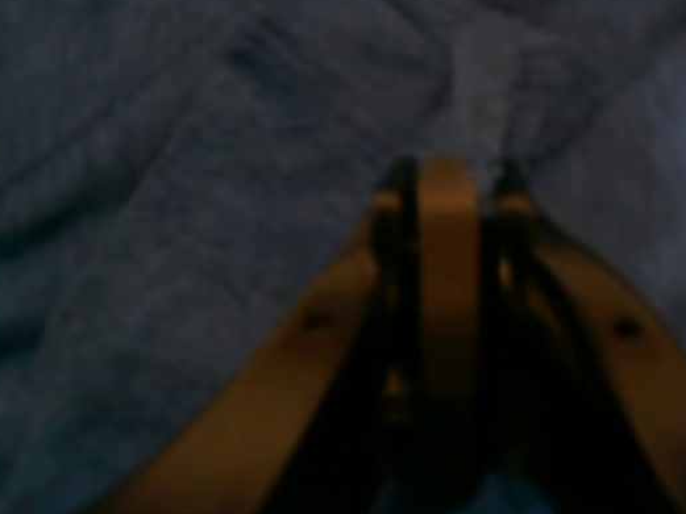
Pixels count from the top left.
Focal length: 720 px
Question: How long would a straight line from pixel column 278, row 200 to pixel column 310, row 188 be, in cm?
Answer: 0.7

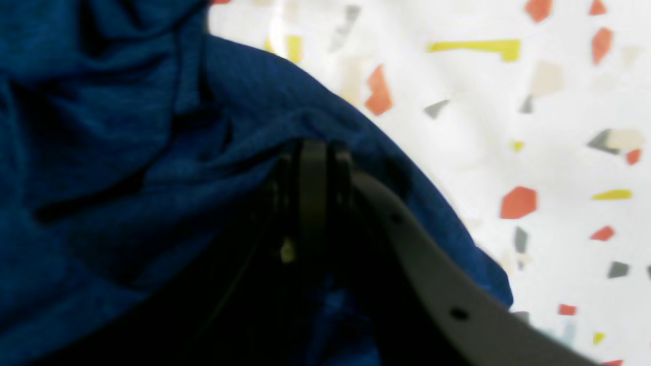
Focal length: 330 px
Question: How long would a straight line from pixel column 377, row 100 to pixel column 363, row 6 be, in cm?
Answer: 2.8

